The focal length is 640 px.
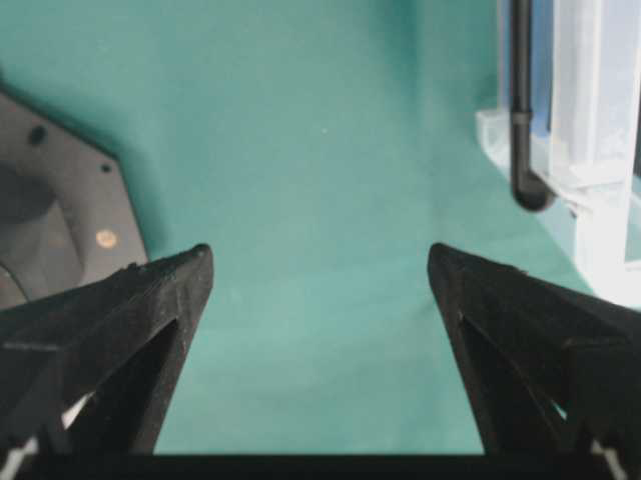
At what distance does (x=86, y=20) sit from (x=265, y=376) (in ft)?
0.858

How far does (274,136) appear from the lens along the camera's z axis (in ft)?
1.225

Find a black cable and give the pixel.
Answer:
[521, 101]

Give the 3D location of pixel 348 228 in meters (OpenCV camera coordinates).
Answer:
(0.023, -0.004, 0.406)

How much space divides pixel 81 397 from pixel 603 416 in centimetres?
7.7

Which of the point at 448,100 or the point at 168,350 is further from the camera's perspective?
the point at 448,100

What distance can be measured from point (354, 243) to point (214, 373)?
0.459 ft

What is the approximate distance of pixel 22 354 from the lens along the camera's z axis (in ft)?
0.307

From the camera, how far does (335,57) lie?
355mm

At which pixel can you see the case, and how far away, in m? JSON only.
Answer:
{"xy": [601, 150], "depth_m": 0.225}

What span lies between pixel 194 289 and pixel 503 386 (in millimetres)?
73

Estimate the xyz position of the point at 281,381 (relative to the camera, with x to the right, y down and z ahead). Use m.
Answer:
(-0.021, 0.106, 0.461)

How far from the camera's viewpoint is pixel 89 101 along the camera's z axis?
0.356 m

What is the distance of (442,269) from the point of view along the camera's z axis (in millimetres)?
150

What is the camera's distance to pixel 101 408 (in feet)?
0.426

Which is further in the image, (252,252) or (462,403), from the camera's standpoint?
(462,403)

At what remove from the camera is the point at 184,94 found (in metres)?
0.358

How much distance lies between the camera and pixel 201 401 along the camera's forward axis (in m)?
0.464

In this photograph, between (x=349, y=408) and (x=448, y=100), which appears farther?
(x=349, y=408)
